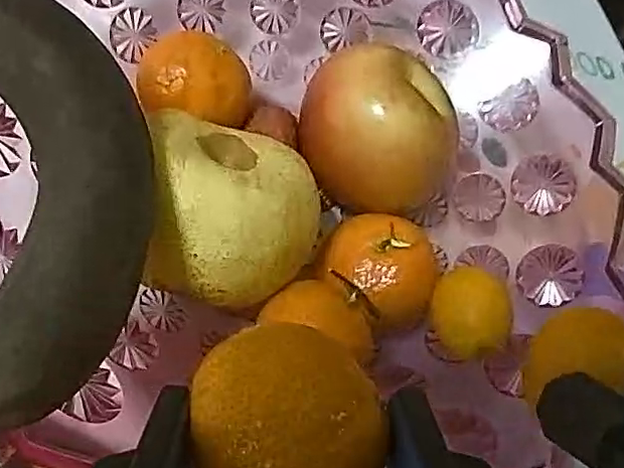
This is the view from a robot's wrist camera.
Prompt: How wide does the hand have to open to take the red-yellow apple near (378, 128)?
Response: 5.8 cm

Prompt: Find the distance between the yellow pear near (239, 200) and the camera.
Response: 17.5 cm

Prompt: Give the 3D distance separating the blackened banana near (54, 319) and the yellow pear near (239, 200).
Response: 6.7 cm

